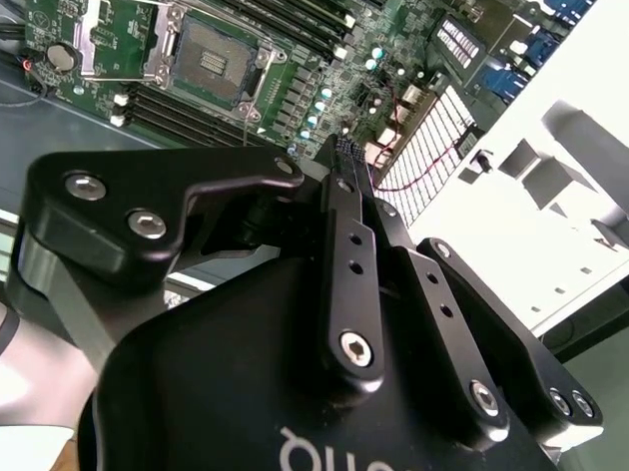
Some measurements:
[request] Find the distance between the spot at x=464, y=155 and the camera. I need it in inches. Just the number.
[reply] 7.8
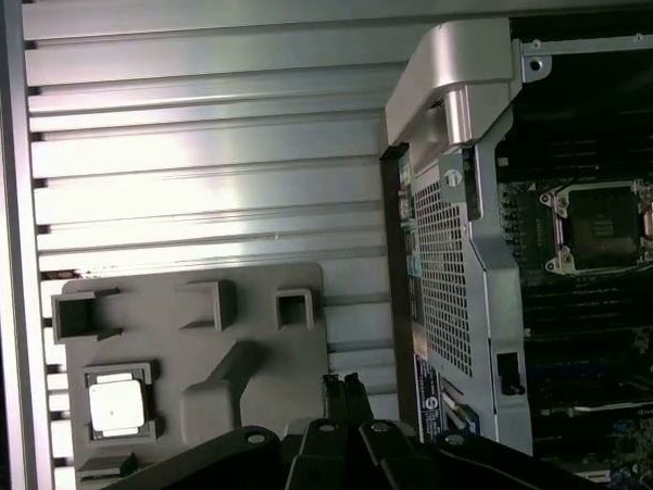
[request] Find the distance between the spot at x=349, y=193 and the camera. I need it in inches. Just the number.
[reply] 14.5
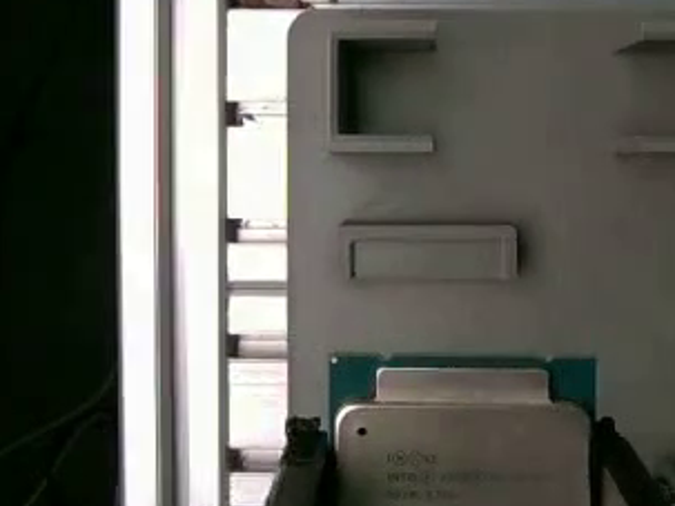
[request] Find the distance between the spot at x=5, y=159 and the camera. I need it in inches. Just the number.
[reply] 45.1
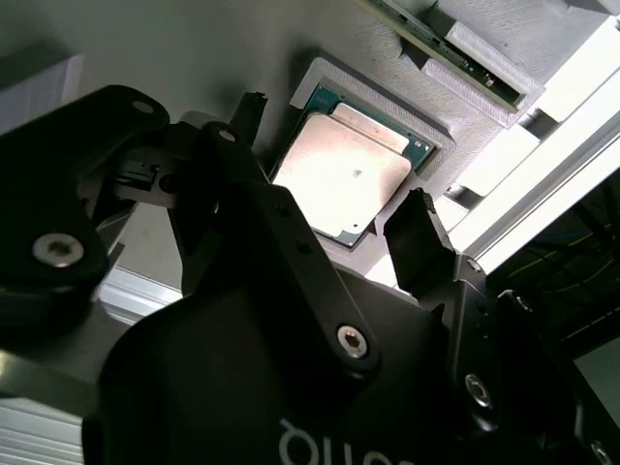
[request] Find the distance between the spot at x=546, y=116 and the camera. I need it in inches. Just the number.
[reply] 5.8
